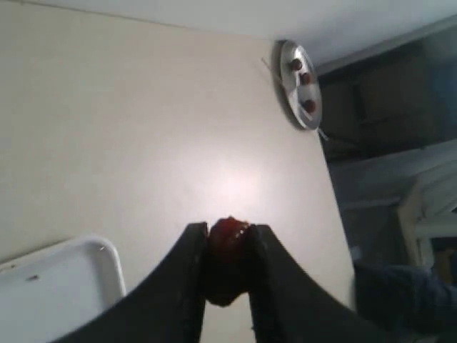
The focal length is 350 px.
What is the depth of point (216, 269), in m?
0.106
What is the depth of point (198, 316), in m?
0.099
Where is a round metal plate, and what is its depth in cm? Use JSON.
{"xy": [300, 85], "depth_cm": 81.4}
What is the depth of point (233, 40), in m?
0.603
